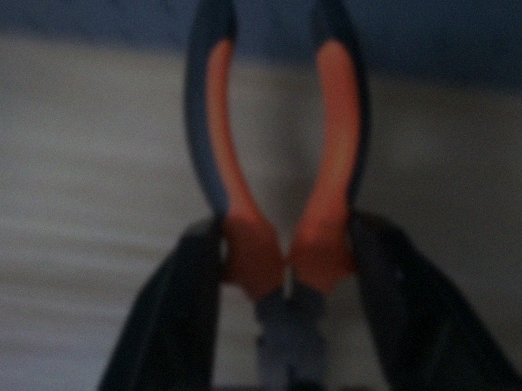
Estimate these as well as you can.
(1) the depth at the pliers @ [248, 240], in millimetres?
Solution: 88 millimeters
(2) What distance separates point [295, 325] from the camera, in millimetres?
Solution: 94 millimeters
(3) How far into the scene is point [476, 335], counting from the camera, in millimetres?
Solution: 61 millimeters
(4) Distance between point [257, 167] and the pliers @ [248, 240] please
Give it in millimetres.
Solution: 73 millimeters
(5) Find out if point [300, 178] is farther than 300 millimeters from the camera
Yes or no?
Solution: No
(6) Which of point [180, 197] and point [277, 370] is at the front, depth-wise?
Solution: Point [277, 370]
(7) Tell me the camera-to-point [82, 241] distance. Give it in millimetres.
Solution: 148 millimeters
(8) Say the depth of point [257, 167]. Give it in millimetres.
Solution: 156 millimeters
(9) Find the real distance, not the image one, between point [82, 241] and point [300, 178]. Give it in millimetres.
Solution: 107 millimeters
